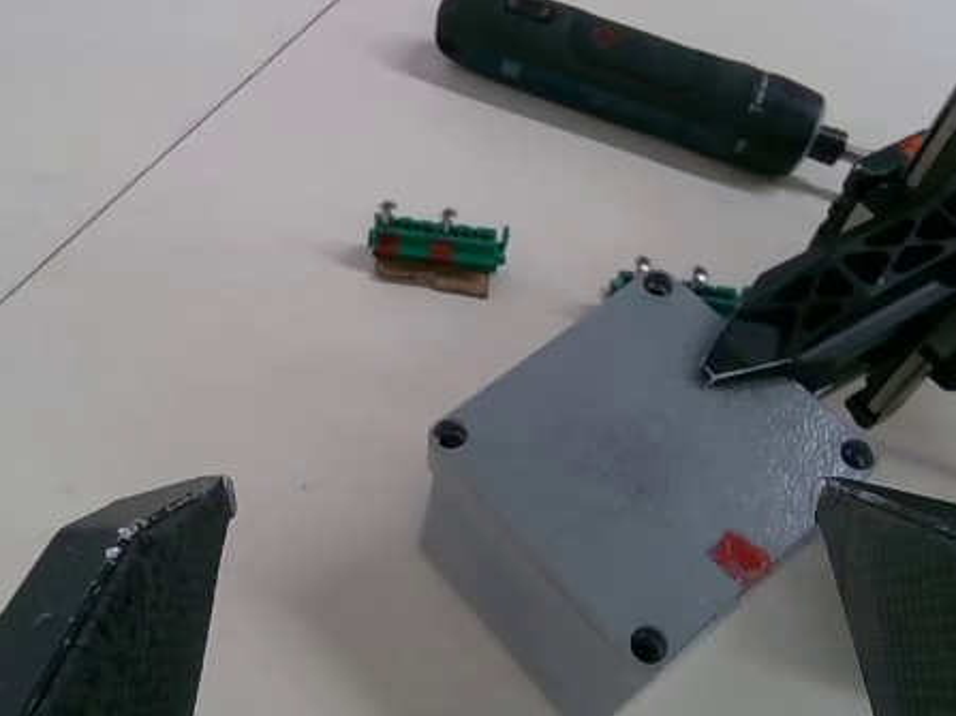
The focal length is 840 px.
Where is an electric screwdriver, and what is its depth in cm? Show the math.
Location: (627, 78)
Opposite edges: (436, 15), (814, 140)
Apparent span = sqrt((814 - 436)^2 + (140 - 15)^2) = 398 px
Physical span ≈ 17.2 cm
Depth = focal length * physical span / apparent span = 840 * 17.2 / 398 = 36.3 cm
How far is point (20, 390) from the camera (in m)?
0.249
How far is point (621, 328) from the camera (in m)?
0.207
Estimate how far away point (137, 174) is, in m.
0.316
